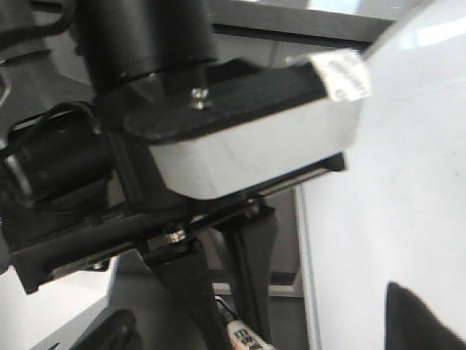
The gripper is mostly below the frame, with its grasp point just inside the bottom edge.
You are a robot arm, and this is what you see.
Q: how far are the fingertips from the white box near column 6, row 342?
16.5 inches
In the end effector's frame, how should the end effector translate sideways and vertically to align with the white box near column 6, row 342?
9.4 inches to the left, then 8.0 inches down
